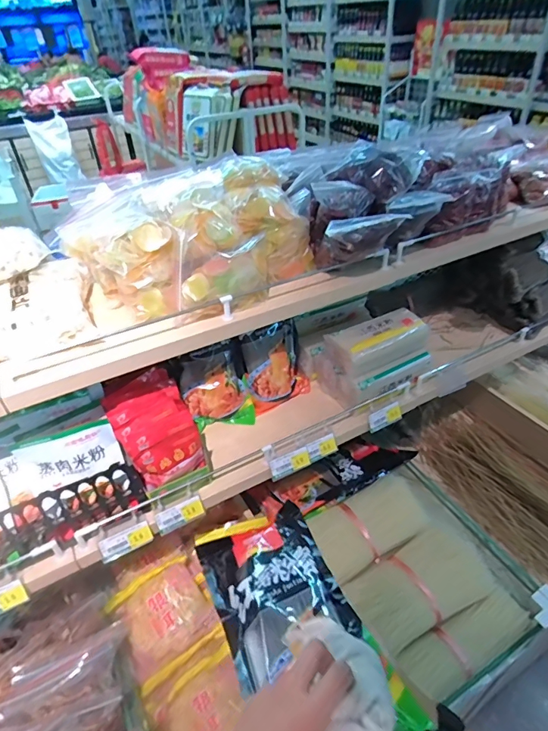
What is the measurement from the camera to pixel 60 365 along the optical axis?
0.653 meters

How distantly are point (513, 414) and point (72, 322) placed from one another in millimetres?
1143

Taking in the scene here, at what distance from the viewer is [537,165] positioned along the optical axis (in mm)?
1172

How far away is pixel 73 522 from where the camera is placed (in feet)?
2.232

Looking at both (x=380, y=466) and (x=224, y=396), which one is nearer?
(x=224, y=396)

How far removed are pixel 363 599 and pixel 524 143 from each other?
128.6 cm

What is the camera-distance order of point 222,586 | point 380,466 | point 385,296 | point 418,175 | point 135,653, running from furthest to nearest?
point 385,296 → point 380,466 → point 418,175 → point 135,653 → point 222,586

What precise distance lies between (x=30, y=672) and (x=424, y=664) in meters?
0.625

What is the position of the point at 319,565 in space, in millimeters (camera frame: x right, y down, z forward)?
(56, 246, 537)

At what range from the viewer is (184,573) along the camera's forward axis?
0.820m

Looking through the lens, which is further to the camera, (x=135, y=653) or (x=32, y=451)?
(x=135, y=653)

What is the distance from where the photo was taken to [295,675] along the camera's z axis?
361 millimetres

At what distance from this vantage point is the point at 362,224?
70.0 cm

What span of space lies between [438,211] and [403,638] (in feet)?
2.547

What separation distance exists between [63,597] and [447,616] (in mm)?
689

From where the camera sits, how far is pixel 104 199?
77.2cm

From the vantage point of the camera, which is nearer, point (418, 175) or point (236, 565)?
point (236, 565)

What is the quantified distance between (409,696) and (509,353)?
88.9 centimetres

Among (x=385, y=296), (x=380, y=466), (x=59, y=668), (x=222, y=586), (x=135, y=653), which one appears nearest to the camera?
(x=222, y=586)

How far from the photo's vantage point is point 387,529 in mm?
861

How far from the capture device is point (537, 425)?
118.1 centimetres

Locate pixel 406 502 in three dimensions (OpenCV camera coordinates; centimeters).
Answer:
(27.2, 28.3, 90.0)

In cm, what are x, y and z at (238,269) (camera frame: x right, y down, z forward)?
(-5.7, -15.4, 69.9)
